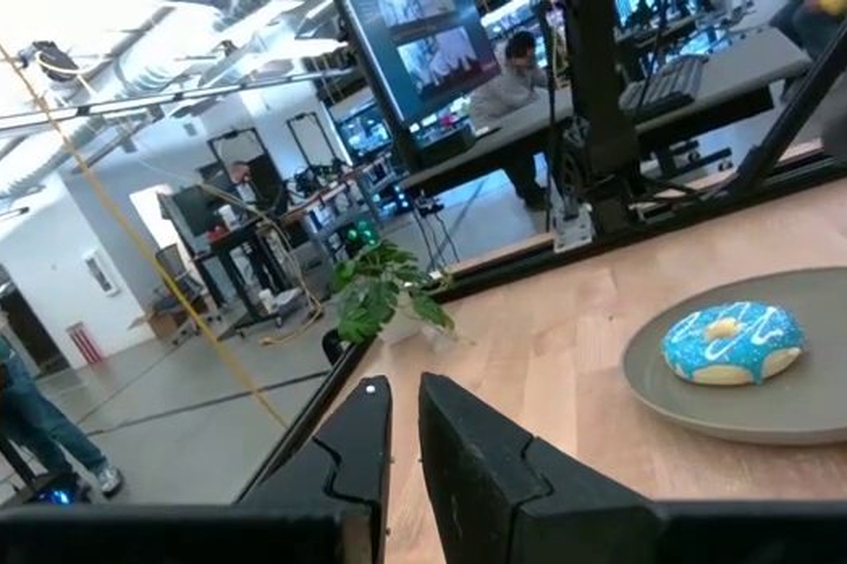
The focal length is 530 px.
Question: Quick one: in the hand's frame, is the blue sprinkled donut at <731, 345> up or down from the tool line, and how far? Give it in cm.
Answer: 10.0 cm down

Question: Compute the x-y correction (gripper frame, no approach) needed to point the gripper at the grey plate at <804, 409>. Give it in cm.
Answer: 26.6 cm to the right; 11.7 cm down

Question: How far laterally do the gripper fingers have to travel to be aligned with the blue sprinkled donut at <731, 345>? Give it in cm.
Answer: 25.6 cm to the right

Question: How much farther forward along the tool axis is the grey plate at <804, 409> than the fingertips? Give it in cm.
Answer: Roughly 17.7 cm

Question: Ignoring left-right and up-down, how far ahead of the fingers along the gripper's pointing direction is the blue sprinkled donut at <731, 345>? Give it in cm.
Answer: Roughly 23.3 cm

